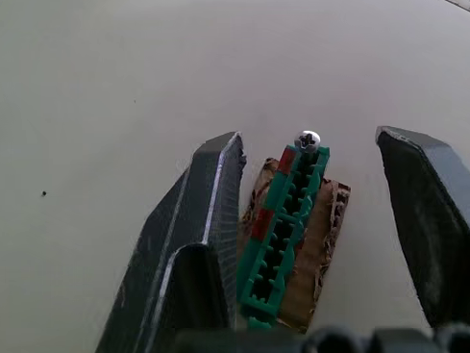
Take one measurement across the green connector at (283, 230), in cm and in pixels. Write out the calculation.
True size ≈ 1.4 cm
Opposite edges: (255, 221), (303, 236)
Size in the image = √((303 - 255)² + (236 - 221)²) = 50 px
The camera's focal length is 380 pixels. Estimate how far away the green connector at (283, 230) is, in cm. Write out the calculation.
Distance from the camera = focal length × true size / size in the image = 380 × 1.4 / 50 = 10.6 cm
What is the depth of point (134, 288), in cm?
5.6
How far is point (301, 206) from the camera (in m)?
0.11
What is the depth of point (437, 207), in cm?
6.8
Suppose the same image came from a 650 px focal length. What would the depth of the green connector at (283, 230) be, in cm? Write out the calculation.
Distance from the camera = focal length × true size / size in the image = 650 × 1.4 / 50 = 18.2 cm
